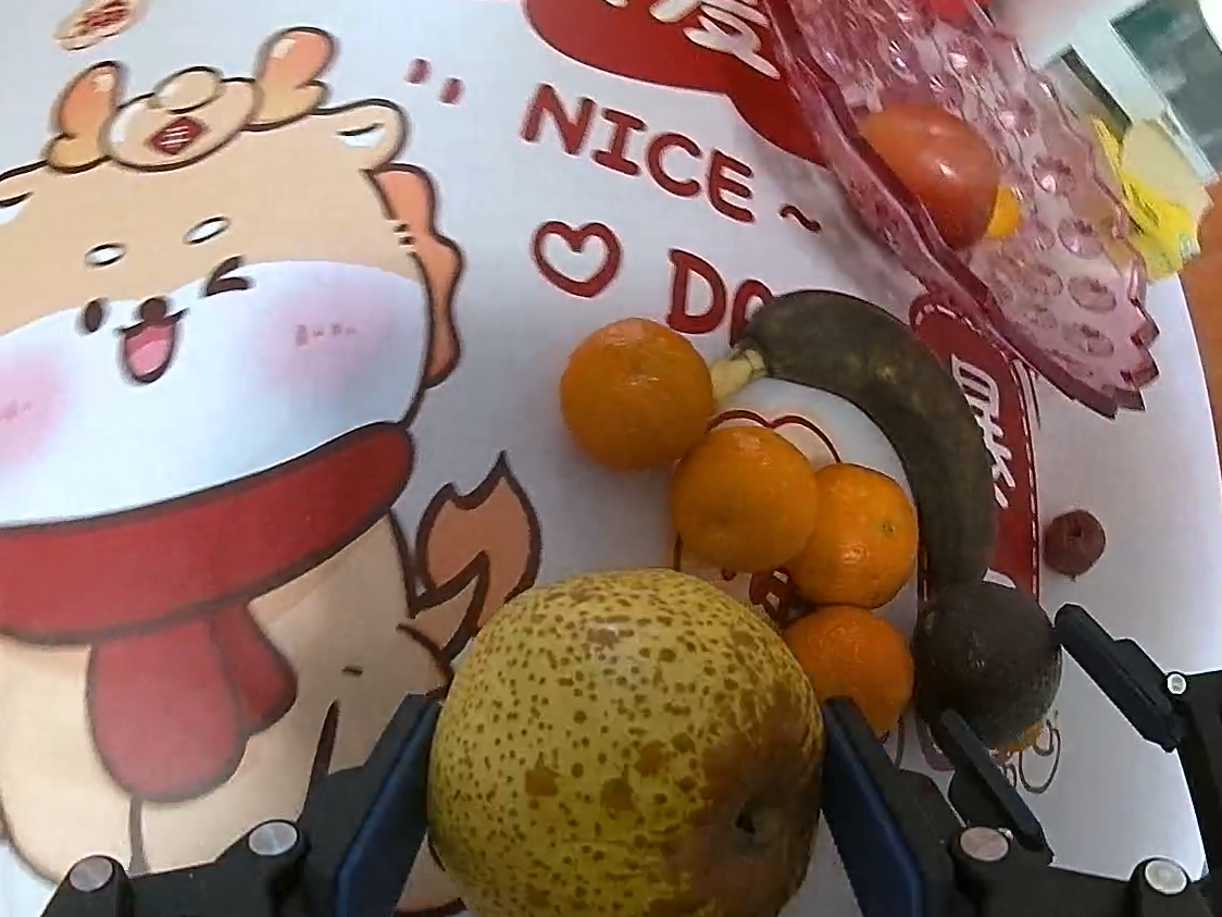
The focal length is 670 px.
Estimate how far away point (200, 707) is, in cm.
13.5
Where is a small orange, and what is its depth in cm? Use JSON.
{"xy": [633, 392], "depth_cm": 16.0}
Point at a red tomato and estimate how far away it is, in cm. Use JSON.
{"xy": [940, 161], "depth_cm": 20.7}
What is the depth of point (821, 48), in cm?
25.3
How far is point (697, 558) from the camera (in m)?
0.20
